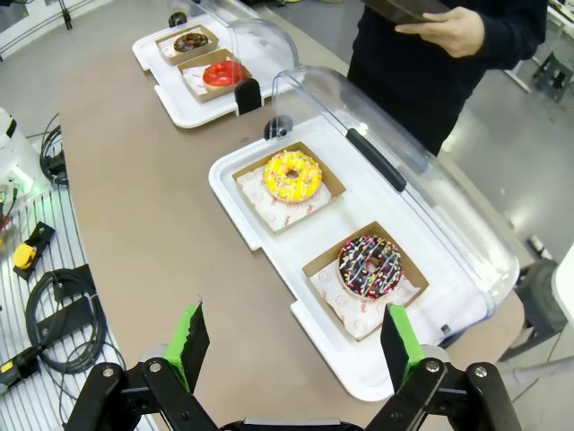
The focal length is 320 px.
Which one is more in the foreground, the surface at [27, 226] or the surface at [34, 335]?
The surface at [34, 335].
How far is the surface at [377, 375] from me, looking through this camera?
~15.7 inches.
Estimate depth: the surface at [138, 355].
~16.2 inches.
Which of these two is further from the camera: the surface at [155, 259], the surface at [369, 357]?
The surface at [155, 259].
Give the depth of the surface at [200, 91] relative to the camera.
~26.4 inches.
